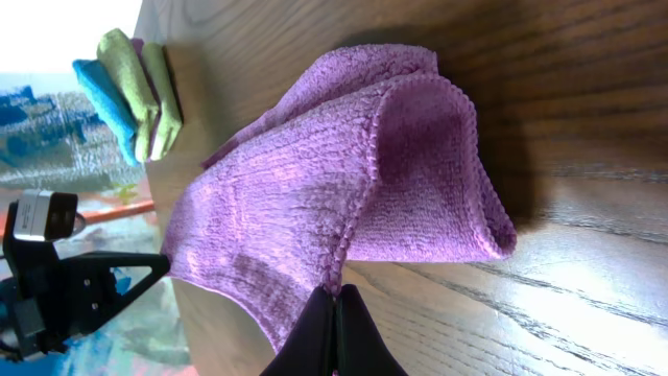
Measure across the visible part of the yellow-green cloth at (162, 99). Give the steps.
Actual size ≈ 15.4 cm
Opposite edges: (158, 44), (167, 150)
Size in pixels = √((167 - 158)² + (150 - 44)²) = 106 px
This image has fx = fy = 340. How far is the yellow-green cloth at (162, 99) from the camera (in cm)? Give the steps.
Distance from the camera = focal length × actual size / size in pixels = 340 × 15.4 / 106 = 49.4 cm
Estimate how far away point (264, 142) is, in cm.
16.5
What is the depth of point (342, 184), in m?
0.123
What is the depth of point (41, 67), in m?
0.910
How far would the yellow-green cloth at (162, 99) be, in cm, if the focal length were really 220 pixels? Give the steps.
Distance from the camera = focal length × actual size / size in pixels = 220 × 15.4 / 106 = 32.0 cm
